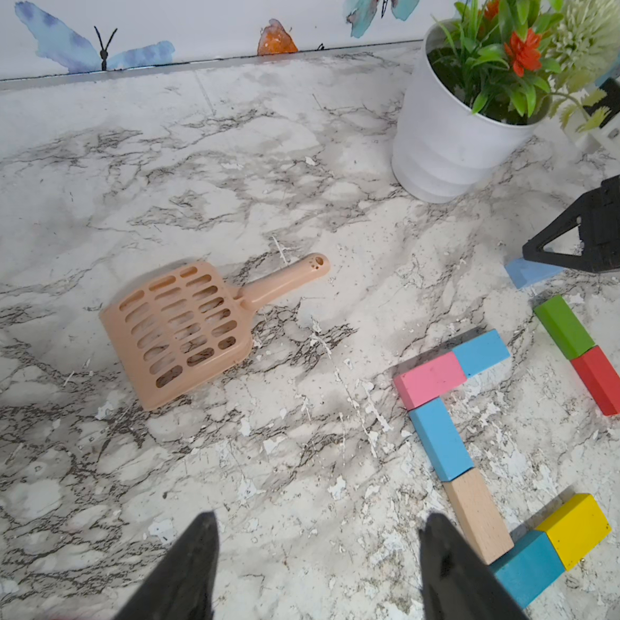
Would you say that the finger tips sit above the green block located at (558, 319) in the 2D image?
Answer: No
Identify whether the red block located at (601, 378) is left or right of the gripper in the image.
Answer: Right
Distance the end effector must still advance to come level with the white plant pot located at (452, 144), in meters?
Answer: 0.296m
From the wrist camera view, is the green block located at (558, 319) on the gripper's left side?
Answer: No
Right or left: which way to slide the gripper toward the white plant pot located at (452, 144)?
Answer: Right
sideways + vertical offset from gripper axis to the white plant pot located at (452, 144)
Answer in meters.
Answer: Right 0.123m / up 0.078m
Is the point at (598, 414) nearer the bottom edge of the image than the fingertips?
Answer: No
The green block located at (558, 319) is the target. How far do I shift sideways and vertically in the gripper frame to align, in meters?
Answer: Right 0.249m / down 0.075m
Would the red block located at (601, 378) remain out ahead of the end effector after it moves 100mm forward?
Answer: Yes
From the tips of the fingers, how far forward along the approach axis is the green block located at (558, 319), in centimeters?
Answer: 27.0cm
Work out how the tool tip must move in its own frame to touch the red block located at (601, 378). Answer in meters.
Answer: Right 0.282m / down 0.118m / forward 0.231m
